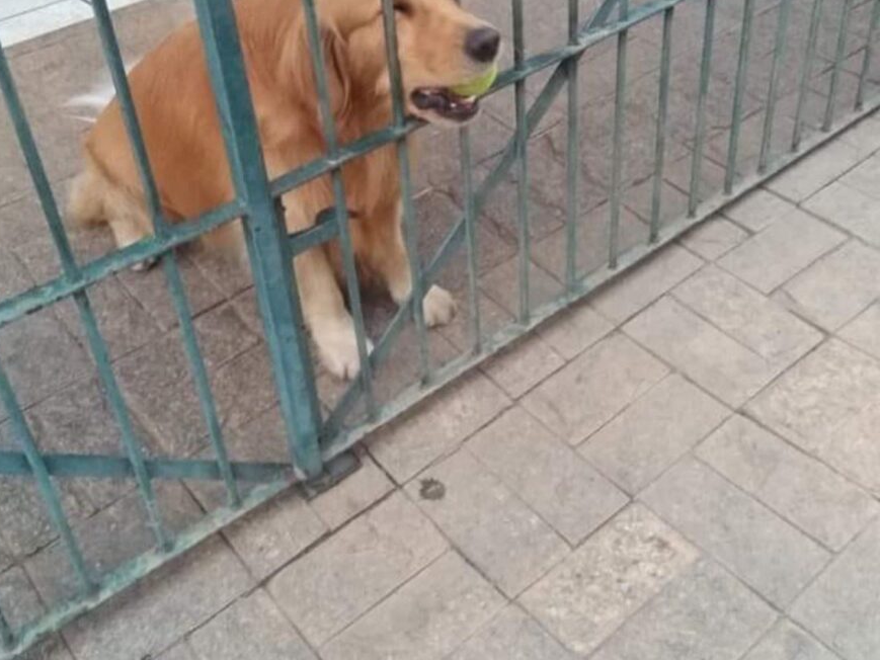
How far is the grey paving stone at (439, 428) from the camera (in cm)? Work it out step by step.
Endpoints: (377, 464), (502, 390)
True span ≈ 32.9 cm
Apparent span = √((502 − 377)² + (464 − 390)²) = 145 px
Focal length ≈ 1020 px
Distance from the camera = focal length × true span ÷ apparent span = 1020 × 32.9 ÷ 145 = 231.4 cm
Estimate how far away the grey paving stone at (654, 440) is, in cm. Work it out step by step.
Endpoints: (604, 474), (704, 392)
True span ≈ 28.4 cm
Apparent span = √((704 − 604)² + (474 − 392)²) = 129 px
Distance from the camera = focal length × true span ÷ apparent span = 1020 × 28.4 ÷ 129 = 224.6 cm
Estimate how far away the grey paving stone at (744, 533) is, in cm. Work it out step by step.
Endpoints: (664, 475), (809, 582)
True span ≈ 35.7 cm
Apparent span = √((809 − 664)² + (582 − 475)²) = 180 px
Distance from the camera = focal length × true span ÷ apparent span = 1020 × 35.7 ÷ 180 = 202.3 cm
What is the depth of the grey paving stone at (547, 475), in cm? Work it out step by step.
Endpoints: (489, 424), (604, 522)
True span ≈ 32.2 cm
Apparent span = √((604 − 489)² + (522 − 424)²) = 151 px
Distance from the camera = focal length × true span ÷ apparent span = 1020 × 32.2 ÷ 151 = 217.5 cm
